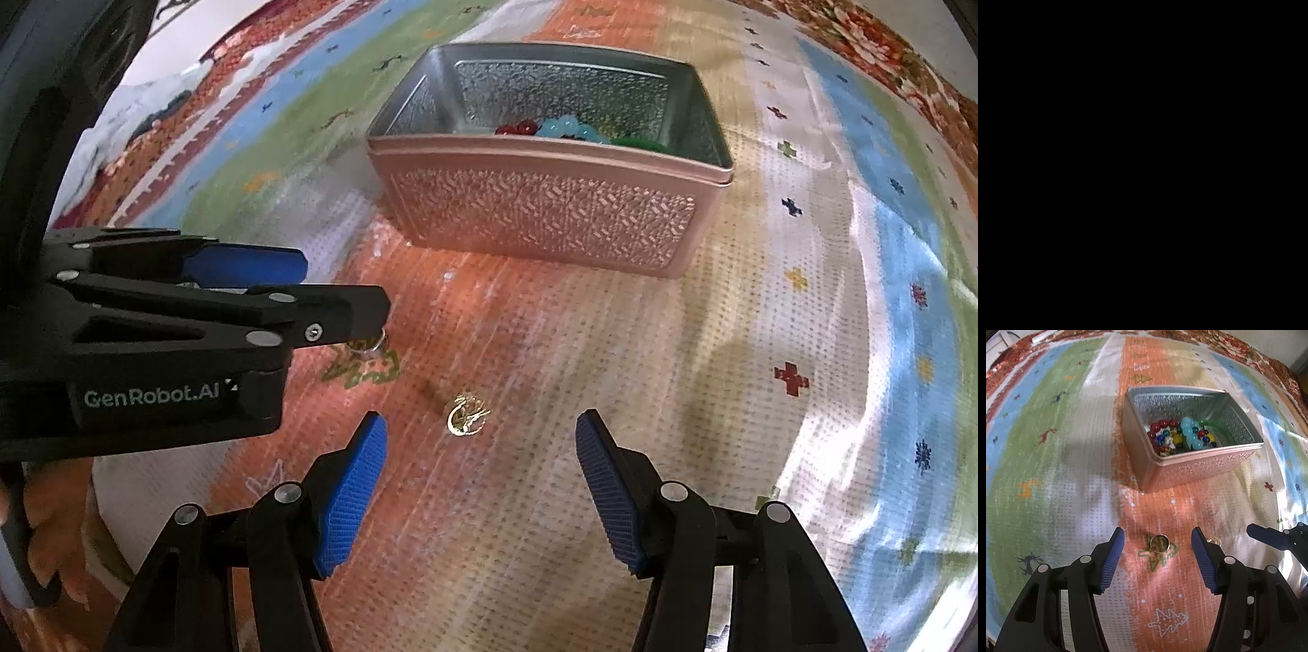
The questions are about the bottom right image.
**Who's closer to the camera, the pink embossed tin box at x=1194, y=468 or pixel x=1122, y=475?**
It's the pink embossed tin box at x=1194, y=468.

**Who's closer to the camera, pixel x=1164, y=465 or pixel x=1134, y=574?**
It's pixel x=1164, y=465.

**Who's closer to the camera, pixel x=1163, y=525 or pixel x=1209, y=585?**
It's pixel x=1209, y=585.

